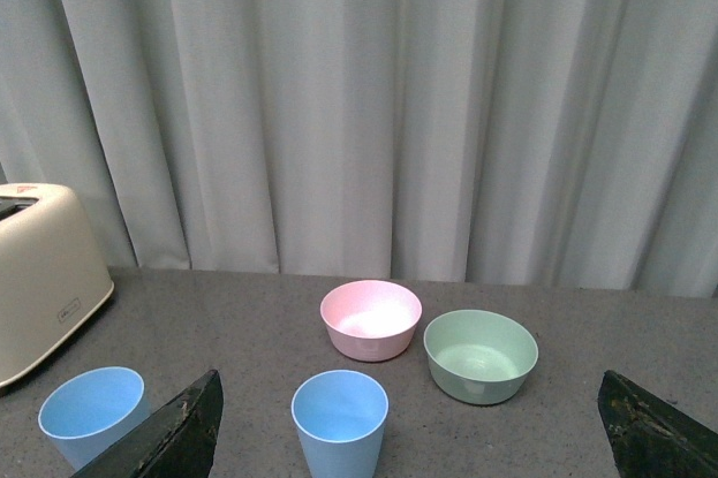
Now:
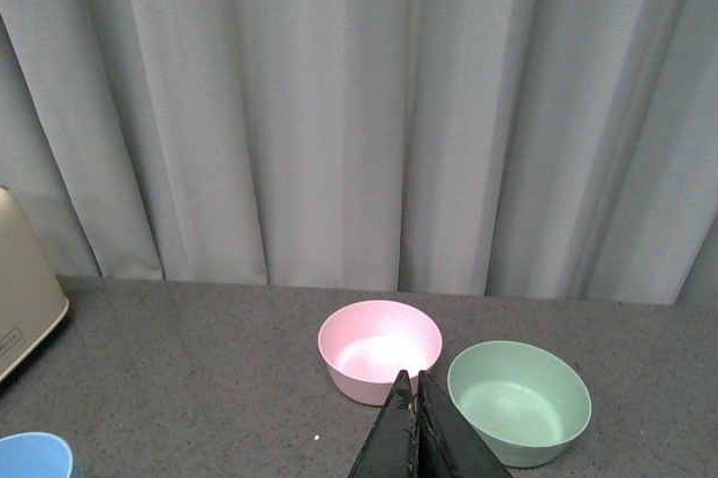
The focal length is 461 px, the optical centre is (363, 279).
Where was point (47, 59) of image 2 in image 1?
[109, 85]
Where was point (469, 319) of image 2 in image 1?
[450, 300]
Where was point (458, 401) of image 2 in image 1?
[434, 355]
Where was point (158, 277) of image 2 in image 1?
[186, 266]
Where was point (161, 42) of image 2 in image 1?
[199, 71]
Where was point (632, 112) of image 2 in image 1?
[581, 125]
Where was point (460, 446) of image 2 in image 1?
on the gripper
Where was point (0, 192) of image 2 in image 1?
[68, 190]
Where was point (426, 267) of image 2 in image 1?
[415, 258]
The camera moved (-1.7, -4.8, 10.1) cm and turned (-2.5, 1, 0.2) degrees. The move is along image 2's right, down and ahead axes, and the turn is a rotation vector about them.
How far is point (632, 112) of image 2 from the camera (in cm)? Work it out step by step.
Match in image 1: (581, 125)
Lens distortion: small
With the camera's turn undone = (581, 125) rotated by (2.5, -1, -0.2) degrees = (574, 103)
Parallax in x = 574 - 632 = -58 px
Pixels from centre = 574 - 363 = 211 px
Depth = (focal length × move right - pixels from centre × move ahead) / parallax = (461 × (-1.7) - 211 × 10.1) / (-58) = (-783.7 - 2131.1) / (-58) = -2914.8 / (-58) = 50.3 cm
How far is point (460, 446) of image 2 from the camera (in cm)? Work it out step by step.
Match in image 1: it moves with the camera, so can't triangulate
Estimated depth ≈ 7.5 cm
